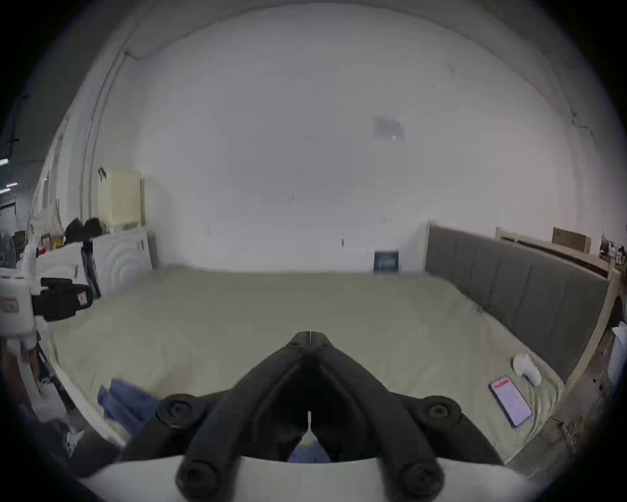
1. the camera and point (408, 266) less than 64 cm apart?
no
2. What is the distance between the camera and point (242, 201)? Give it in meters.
1.206
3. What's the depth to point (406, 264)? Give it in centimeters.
124.0
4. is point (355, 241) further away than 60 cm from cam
yes
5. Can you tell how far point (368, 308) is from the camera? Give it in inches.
28.2
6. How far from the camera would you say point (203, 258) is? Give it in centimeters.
129.8
